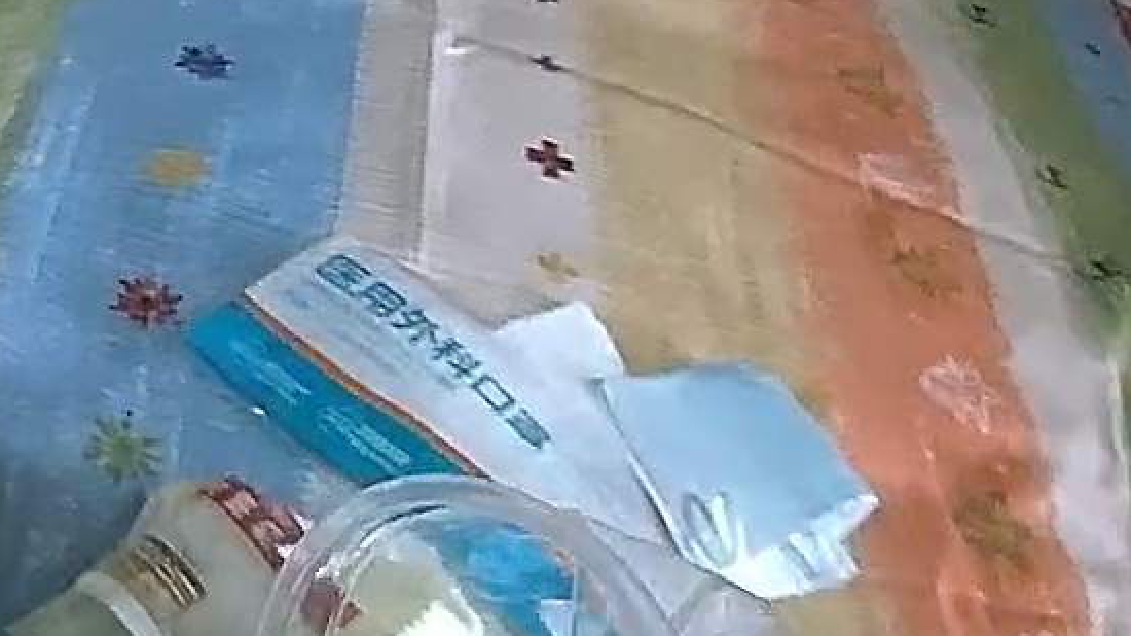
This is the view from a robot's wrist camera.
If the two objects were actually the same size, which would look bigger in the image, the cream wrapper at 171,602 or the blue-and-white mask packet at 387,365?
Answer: The cream wrapper
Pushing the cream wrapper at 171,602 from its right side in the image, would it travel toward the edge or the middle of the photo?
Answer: The edge
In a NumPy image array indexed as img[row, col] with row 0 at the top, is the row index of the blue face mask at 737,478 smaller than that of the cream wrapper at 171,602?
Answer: Yes
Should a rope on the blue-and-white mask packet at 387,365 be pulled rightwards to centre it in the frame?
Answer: Yes
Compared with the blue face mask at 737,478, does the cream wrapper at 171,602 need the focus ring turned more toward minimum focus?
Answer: Yes
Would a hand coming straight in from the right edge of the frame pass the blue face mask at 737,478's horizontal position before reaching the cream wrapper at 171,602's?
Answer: Yes
